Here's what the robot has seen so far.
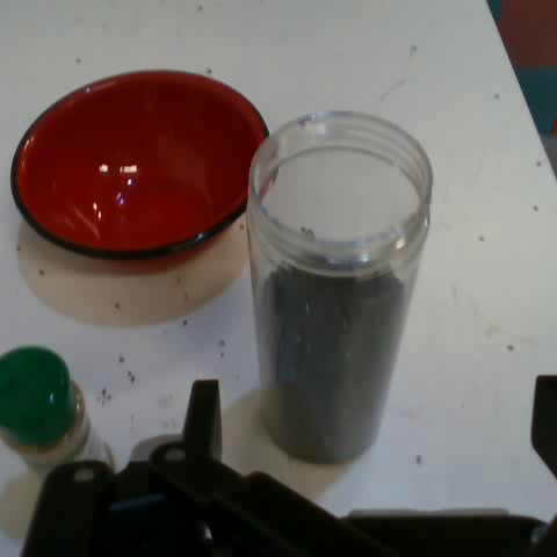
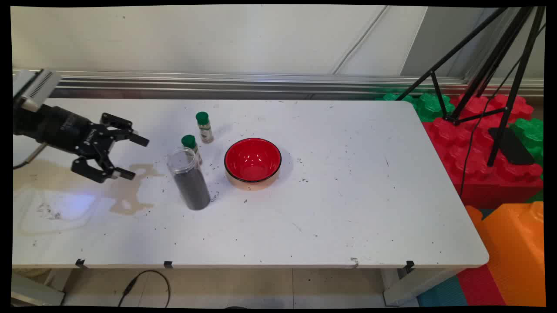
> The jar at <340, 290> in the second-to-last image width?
2 in
